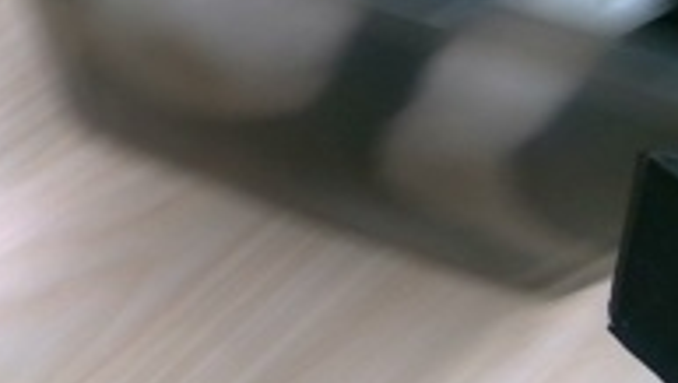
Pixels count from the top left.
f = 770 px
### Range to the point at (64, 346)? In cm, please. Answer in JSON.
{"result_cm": 22.3}

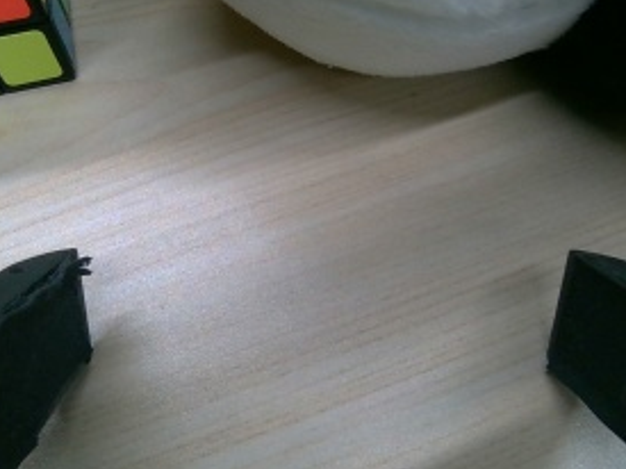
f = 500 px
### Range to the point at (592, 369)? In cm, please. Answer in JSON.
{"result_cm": 8.2}

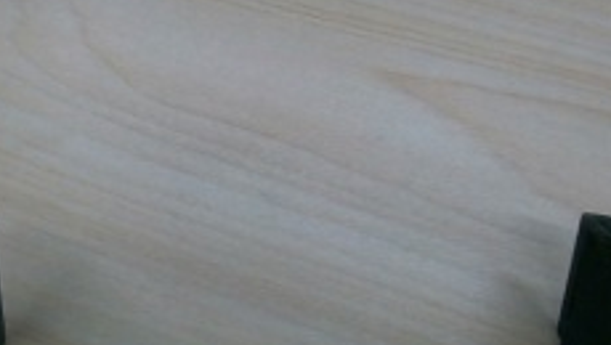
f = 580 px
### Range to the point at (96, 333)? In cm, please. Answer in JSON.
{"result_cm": 9.4}

